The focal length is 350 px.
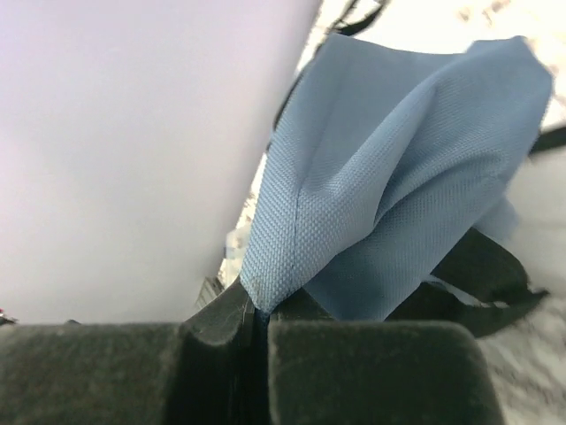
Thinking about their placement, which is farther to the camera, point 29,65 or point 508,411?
point 29,65

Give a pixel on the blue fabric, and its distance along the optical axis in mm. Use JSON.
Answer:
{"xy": [283, 239], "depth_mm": 97}

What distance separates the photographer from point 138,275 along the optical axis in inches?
31.81

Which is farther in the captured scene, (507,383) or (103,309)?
(103,309)

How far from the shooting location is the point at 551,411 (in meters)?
0.305

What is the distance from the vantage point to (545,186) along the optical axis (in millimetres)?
339

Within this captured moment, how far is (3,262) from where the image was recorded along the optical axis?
0.663m

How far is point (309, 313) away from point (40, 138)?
725mm

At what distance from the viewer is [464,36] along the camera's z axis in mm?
440

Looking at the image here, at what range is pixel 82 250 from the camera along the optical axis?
2.386 feet

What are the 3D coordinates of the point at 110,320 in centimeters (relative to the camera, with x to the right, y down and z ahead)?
(-41.5, 24.9, 81.5)

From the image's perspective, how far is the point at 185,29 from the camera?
0.675 metres

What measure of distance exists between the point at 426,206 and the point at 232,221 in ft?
2.461

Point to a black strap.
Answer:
[495, 274]

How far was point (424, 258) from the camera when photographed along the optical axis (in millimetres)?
151

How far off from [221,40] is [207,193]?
332 mm

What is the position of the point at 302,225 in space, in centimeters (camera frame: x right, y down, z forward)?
(0.5, 0.3, 9.9)

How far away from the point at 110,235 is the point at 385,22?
674 mm

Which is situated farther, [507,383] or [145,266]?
[145,266]
